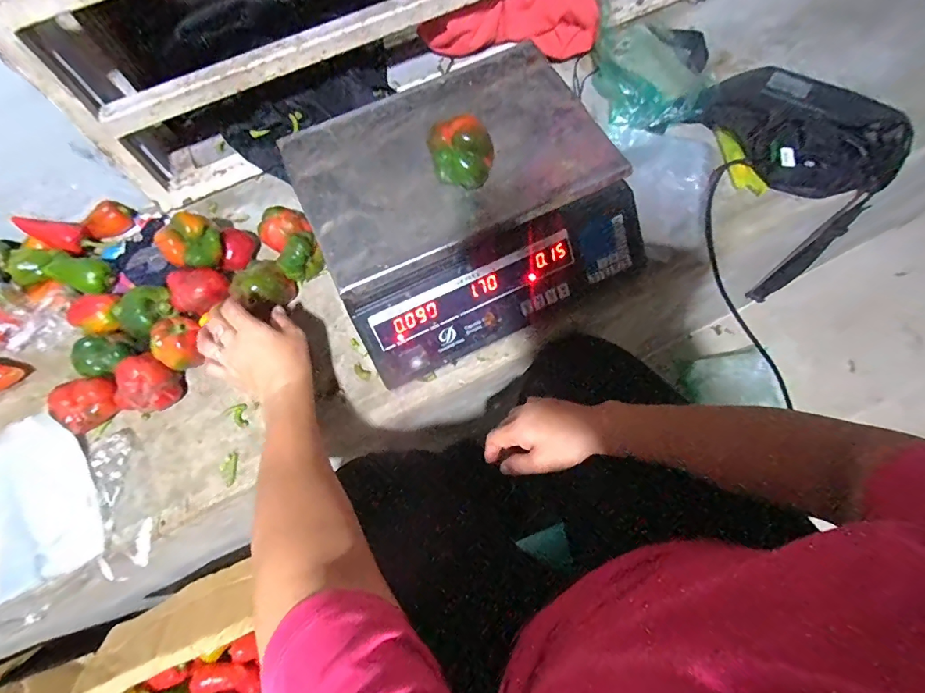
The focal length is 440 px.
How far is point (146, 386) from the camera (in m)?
0.477
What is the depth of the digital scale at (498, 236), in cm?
52.9
